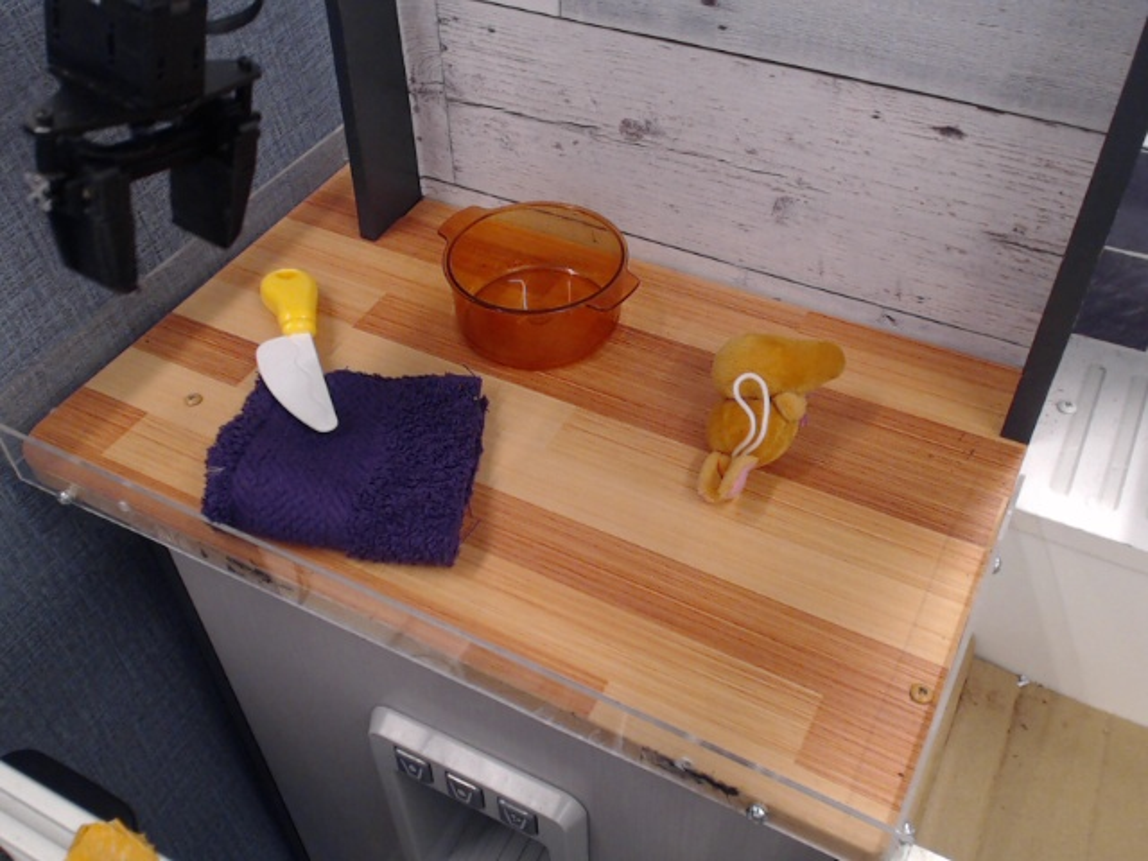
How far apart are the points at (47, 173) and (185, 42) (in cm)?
6.2
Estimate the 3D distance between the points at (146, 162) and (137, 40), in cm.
4.5
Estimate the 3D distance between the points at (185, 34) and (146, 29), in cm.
1.6
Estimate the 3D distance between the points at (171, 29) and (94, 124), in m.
0.040
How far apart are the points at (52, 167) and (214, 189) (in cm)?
7.5
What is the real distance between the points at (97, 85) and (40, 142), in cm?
3.6
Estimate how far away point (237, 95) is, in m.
0.412
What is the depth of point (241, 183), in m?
0.414
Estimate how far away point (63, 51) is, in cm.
36.4
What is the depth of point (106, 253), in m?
0.370
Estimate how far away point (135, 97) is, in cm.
35.8
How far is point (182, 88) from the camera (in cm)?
36.8
